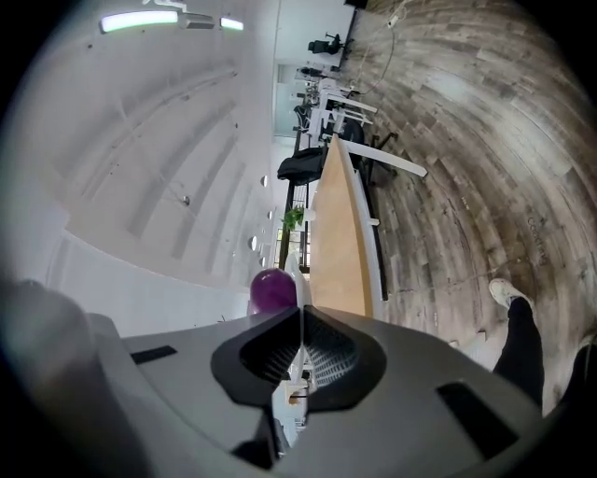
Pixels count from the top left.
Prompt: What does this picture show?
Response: A sideways wide-angle view of an indoor workspace, with a gripper near a table, chairs further back, a wooden-looking floor and a person's leg and shoe at one side.

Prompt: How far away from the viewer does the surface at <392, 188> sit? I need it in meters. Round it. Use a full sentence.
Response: Looking through the camera, the surface at <392, 188> is about 1.2 metres away.

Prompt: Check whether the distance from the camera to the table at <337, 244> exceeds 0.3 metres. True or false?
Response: true

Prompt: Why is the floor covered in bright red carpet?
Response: It isn't; the floor has a grey-brown wood-plank look.

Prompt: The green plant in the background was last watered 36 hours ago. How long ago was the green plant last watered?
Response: 36 hours ago

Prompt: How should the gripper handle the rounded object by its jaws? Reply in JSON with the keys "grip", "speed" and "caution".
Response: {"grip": "gentle but secure, around the middle", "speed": "slow", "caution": "avoid squeezing hard, as the smooth surface may slip or be damaged"}

